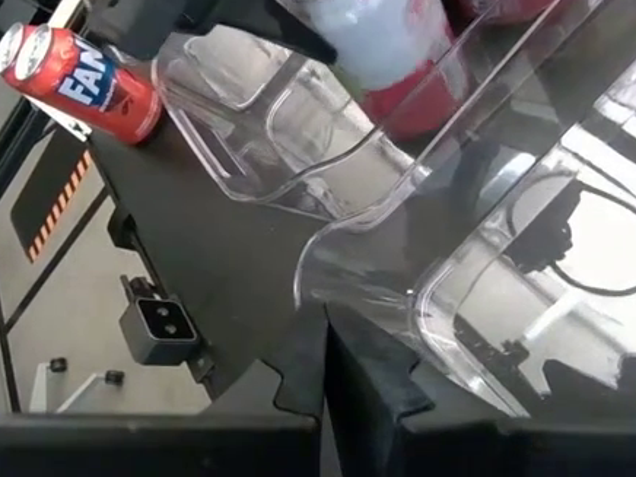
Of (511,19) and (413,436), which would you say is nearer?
(413,436)

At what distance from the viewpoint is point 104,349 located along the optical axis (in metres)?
1.734

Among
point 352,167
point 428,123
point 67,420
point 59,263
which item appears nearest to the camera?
point 67,420

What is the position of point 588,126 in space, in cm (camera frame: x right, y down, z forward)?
(14.1, -5.9, 25.8)

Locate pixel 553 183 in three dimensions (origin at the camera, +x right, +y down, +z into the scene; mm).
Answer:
(124, -29, 260)

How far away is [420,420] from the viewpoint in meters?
0.057

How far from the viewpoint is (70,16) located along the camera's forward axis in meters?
0.612

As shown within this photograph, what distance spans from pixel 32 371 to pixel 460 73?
228.0 centimetres

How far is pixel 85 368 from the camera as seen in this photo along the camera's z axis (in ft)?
5.814

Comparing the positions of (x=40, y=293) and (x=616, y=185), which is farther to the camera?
(x=40, y=293)

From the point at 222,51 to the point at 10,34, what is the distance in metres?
0.207

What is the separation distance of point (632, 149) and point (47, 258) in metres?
2.404

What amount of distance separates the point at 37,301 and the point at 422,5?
2.369m

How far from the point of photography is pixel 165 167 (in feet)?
1.465

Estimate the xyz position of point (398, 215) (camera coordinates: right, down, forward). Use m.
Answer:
(0.050, -0.015, 0.303)

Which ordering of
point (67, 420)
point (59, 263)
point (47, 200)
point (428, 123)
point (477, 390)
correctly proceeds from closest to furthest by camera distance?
point (67, 420), point (477, 390), point (428, 123), point (59, 263), point (47, 200)

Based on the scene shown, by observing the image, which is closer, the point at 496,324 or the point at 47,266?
the point at 496,324

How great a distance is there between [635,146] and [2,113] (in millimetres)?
3346

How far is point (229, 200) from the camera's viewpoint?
0.388m

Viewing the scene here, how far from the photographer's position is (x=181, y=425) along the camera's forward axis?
0.034 metres

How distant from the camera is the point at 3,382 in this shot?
2.102 metres

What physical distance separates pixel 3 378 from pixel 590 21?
258.3 centimetres

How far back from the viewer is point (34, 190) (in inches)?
95.23
